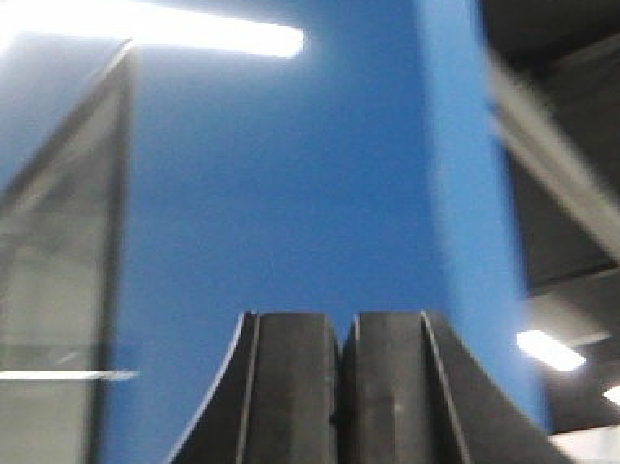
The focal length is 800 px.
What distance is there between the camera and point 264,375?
0.100m

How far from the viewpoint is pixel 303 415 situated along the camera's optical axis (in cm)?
9.4

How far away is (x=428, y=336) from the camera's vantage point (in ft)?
0.353

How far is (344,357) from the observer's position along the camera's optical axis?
107mm

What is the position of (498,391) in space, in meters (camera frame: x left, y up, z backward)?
(-0.022, -0.019, -0.096)

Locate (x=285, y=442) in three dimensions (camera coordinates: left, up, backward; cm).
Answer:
(0.3, -2.3, -9.0)

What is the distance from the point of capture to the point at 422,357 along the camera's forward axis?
4.11 inches

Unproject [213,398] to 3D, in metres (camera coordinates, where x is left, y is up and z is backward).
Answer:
(0.011, -0.020, -0.098)

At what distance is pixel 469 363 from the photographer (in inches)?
3.99

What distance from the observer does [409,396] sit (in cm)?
9.8

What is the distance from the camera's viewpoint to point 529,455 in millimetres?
83

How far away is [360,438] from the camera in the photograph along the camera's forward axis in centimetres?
9.3
